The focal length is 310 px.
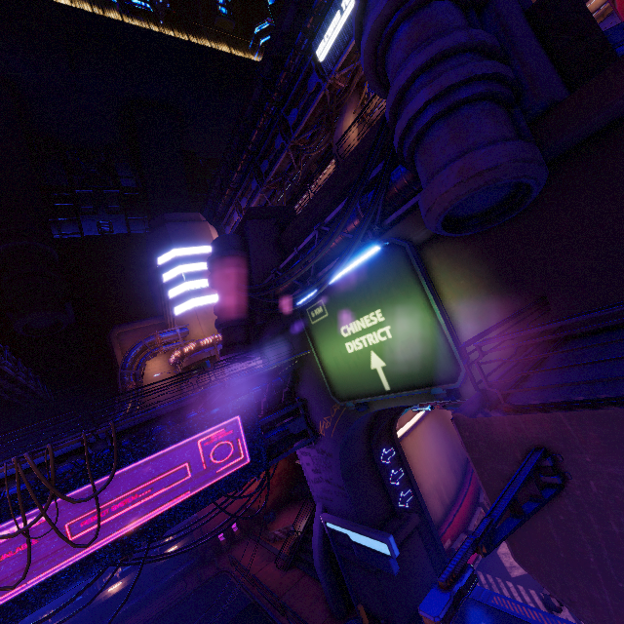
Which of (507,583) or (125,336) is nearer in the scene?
(507,583)

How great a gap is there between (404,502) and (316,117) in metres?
37.0

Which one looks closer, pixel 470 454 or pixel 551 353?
pixel 551 353

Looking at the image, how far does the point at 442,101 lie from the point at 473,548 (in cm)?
807

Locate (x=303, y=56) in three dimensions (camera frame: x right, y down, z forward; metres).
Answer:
(-0.88, -27.12, 33.06)

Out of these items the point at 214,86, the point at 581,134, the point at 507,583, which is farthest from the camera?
the point at 214,86

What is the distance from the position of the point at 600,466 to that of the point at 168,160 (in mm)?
76003

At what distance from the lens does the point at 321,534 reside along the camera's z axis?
66.0 ft

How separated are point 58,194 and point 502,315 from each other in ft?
240

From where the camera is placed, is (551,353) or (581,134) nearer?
(551,353)

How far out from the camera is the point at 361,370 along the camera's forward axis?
1416 cm

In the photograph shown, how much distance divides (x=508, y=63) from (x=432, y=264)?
5.58m

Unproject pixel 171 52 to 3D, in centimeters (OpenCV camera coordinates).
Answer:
(-2661, -4908, 5894)

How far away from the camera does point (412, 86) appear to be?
24.7 feet

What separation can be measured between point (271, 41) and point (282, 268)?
2875cm

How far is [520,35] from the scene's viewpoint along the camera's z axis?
311 inches

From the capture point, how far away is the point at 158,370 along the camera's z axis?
146 ft

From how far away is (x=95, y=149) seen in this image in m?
63.3

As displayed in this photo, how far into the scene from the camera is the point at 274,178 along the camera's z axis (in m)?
42.6

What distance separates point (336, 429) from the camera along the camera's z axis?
1777 centimetres

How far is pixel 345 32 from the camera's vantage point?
90.0ft

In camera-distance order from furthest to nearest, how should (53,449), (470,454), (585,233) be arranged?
(53,449)
(585,233)
(470,454)

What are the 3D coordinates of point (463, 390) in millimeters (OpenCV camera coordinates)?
(5429, 2810, 11172)
